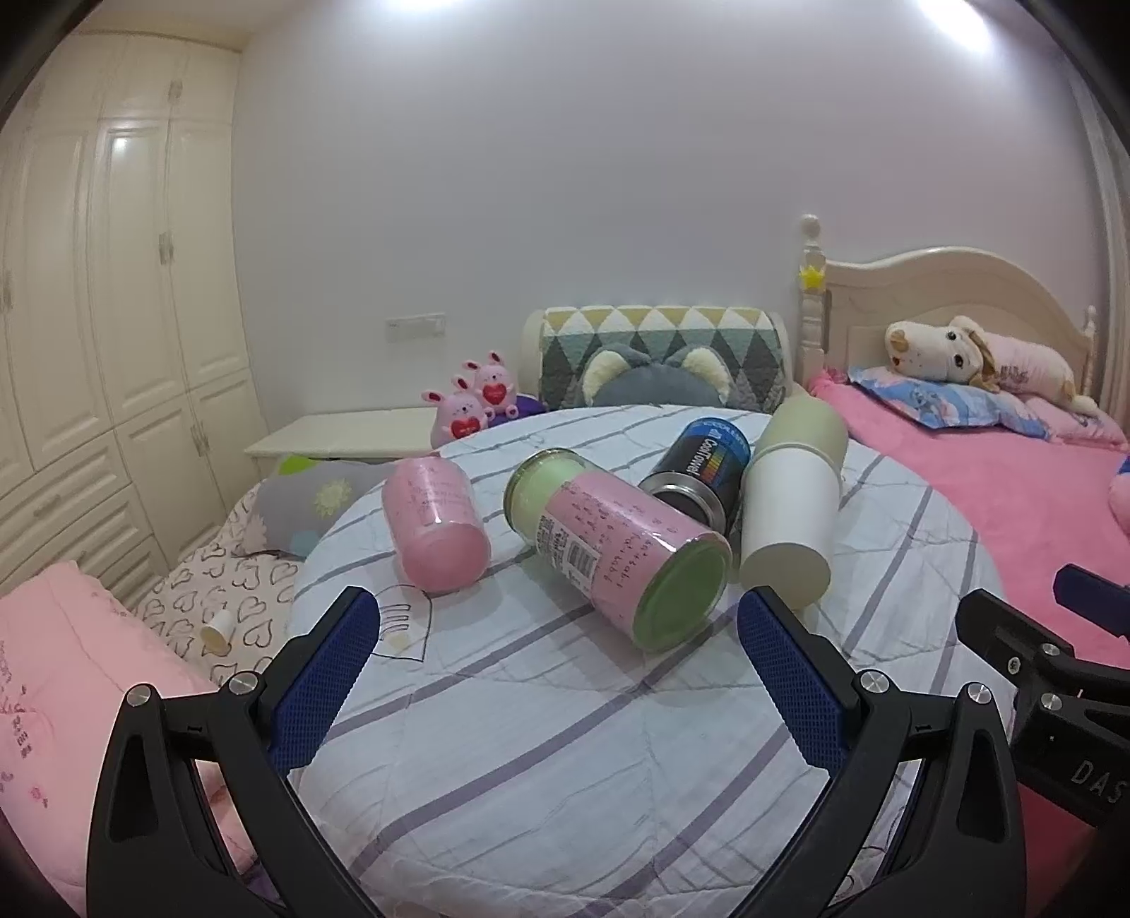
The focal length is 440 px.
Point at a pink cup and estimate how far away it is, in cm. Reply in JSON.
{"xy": [441, 540], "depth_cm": 23.5}
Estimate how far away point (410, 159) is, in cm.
113.1
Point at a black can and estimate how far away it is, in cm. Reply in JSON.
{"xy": [700, 473], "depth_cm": 25.3}
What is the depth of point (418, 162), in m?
1.13
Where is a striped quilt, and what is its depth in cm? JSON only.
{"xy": [508, 763], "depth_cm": 14.6}
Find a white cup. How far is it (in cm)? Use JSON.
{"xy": [790, 498], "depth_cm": 21.9}
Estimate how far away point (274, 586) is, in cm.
89.1
